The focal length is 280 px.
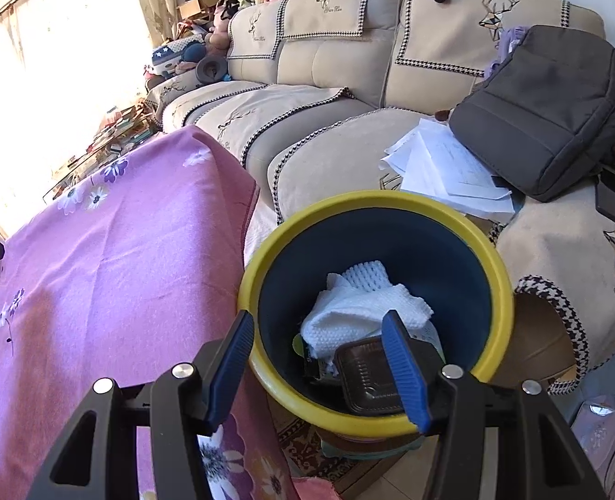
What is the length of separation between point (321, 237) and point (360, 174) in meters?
0.38

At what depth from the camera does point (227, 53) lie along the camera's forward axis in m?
1.66

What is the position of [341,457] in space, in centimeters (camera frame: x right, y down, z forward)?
(8.9, 57.7, 62.5)

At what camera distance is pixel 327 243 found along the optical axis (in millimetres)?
310

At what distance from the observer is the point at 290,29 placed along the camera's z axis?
1.15 meters

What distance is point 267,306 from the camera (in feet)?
0.85

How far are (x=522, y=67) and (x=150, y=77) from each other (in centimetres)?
244.1

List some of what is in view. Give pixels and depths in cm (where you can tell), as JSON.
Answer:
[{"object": "grey backpack", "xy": [545, 112]}, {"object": "beige sofa", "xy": [319, 83], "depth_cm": 113.3}, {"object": "yellow-rimmed dark blue trash bin", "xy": [365, 208], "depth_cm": 29.0}, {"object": "black plastic tray", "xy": [365, 387], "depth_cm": 23.3}]

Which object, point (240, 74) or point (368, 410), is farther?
point (240, 74)

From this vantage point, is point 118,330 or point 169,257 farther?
point 169,257

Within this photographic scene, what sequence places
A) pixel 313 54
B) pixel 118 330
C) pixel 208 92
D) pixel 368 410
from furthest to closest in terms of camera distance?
pixel 208 92
pixel 313 54
pixel 368 410
pixel 118 330

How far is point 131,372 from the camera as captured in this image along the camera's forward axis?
154mm

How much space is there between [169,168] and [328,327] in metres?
0.28

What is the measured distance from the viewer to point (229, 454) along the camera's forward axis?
121mm

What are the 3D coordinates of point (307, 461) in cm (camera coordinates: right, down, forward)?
(-0.4, 59.5, 63.3)

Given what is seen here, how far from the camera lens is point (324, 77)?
109.6 cm

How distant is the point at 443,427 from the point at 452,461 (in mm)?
18

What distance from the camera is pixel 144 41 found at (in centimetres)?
178.0
